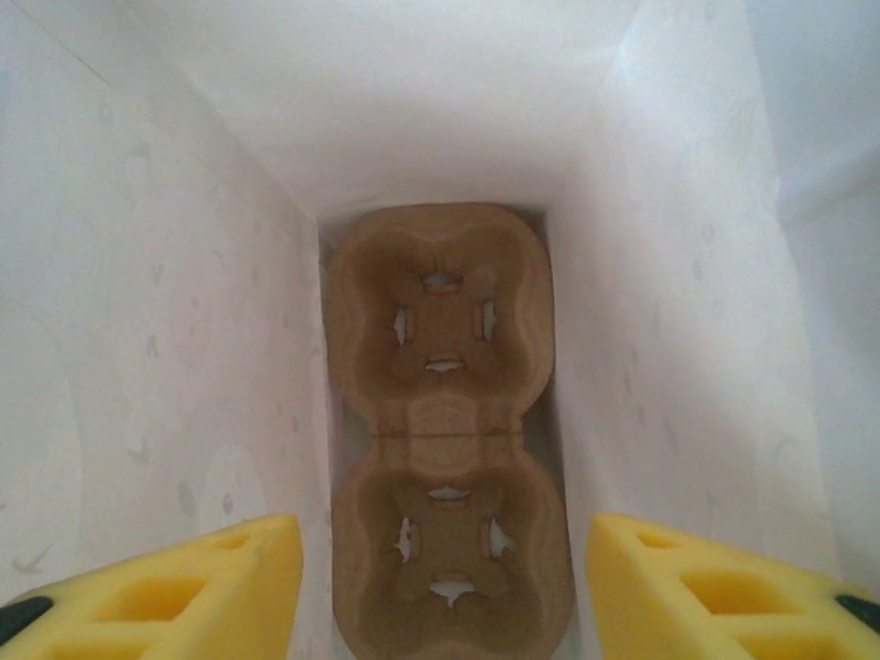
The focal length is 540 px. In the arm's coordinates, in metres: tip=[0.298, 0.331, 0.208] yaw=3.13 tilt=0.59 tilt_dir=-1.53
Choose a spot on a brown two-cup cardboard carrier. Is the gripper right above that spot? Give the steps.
Brown two-cup cardboard carrier: pixel (442, 439)
Spot straight below the gripper: (453, 462)
Error right in the image: about -0.005 m
Error up in the image: about 0.010 m
Image right, in the arm's axes = (cos(yaw), sin(yaw)) = (cos(3.13), sin(3.13)) = (-1.000, 0.012)
Image up, in the arm's axes = (-sin(yaw), cos(yaw)) = (-0.012, -1.000)
Move = error right * image right + error up * image up = -0.005 * (-1.000, 0.012) + 0.010 * (-0.012, -1.000) = (0.005, -0.010) m
Goal = tip + move = (0.298, 0.331) + (0.005, -0.010) = (0.303, 0.321) m
Distance to move = sqrt(0.005^2 + (-0.010)^2) = 0.011 m
Lined up (within 0.02 m)? 0.011 < 0.02, so yes
